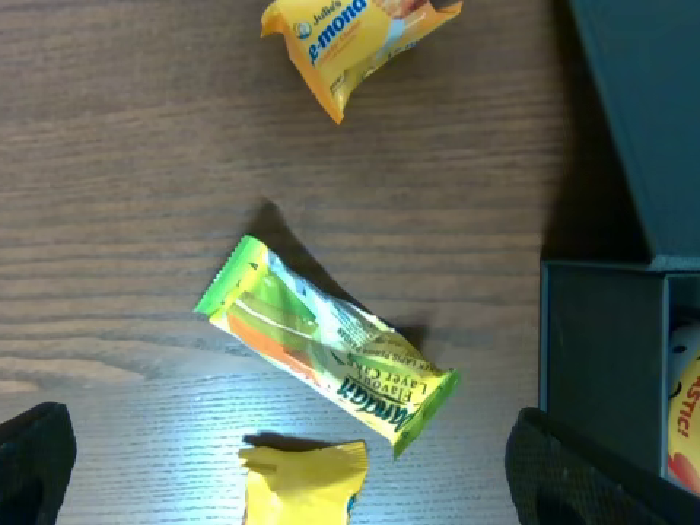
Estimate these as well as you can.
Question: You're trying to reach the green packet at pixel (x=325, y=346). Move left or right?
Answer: right

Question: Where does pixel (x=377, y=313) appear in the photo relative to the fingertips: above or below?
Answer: above

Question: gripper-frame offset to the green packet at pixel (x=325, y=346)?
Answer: right by 1.9 centimetres, down by 6.0 centimetres, forward by 11.2 centimetres

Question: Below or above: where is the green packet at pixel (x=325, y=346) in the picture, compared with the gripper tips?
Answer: above

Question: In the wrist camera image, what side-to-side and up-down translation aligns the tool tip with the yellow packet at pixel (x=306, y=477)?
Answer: right by 1.0 centimetres, down by 12.1 centimetres

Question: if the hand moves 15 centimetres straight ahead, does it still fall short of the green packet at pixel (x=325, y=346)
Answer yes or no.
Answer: no

